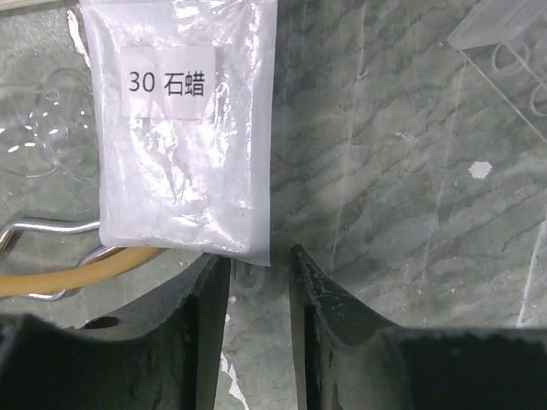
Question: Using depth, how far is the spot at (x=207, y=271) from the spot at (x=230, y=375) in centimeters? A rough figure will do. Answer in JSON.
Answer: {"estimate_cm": 8}

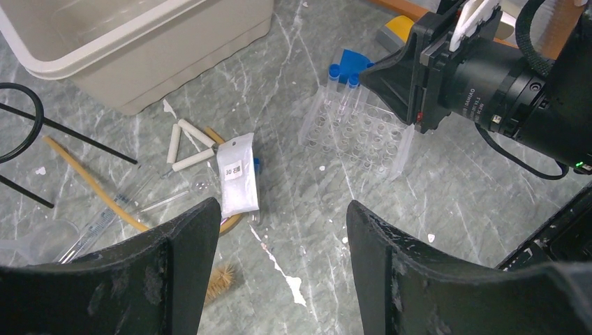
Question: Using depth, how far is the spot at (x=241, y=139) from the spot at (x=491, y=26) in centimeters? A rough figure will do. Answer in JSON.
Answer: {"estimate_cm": 27}

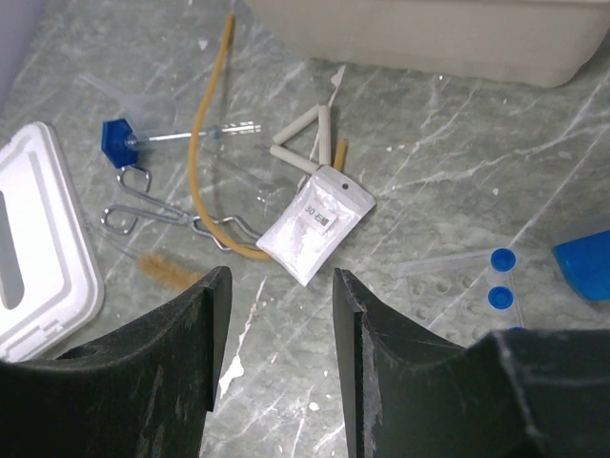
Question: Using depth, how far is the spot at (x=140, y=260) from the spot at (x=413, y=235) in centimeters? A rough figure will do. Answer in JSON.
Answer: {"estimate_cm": 27}

